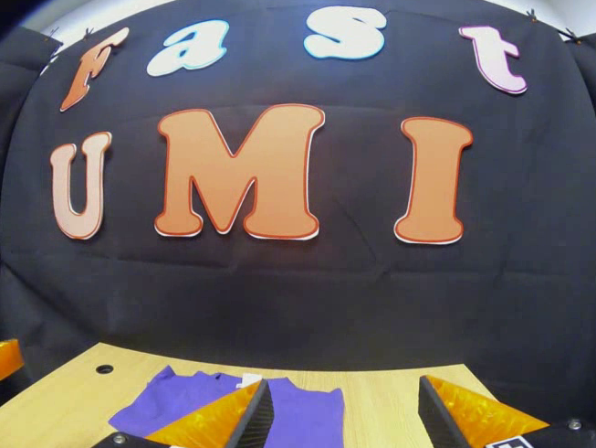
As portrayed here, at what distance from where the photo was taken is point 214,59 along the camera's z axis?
57.0cm

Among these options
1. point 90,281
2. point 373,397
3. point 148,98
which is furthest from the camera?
point 90,281

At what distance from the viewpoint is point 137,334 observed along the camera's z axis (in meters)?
0.676

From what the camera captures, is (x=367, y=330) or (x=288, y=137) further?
(x=367, y=330)

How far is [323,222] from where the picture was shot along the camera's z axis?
1.952 ft

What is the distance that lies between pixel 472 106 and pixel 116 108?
0.855m

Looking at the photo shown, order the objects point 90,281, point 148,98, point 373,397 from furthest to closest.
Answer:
1. point 90,281
2. point 148,98
3. point 373,397

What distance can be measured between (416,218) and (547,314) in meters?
0.537

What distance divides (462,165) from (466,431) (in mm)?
627

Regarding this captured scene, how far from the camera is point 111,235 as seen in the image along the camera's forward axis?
624 millimetres

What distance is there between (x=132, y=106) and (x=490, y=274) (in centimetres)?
99.1

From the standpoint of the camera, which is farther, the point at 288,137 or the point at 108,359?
the point at 108,359

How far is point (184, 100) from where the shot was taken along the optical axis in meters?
0.578

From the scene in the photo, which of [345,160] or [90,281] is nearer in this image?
[345,160]

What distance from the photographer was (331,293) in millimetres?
622

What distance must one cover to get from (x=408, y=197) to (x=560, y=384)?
897 mm

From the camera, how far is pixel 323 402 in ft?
1.646

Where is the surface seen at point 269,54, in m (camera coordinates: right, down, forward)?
(-0.077, -0.439, 0.562)

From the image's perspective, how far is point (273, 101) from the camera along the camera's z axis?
56.9 cm

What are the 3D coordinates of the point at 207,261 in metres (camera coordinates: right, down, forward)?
(-0.201, 0.089, 0.622)

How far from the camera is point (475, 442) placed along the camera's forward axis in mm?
57

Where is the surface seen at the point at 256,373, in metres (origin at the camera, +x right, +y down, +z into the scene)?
(-0.115, 0.420, 0.648)

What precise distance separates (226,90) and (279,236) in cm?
38.2
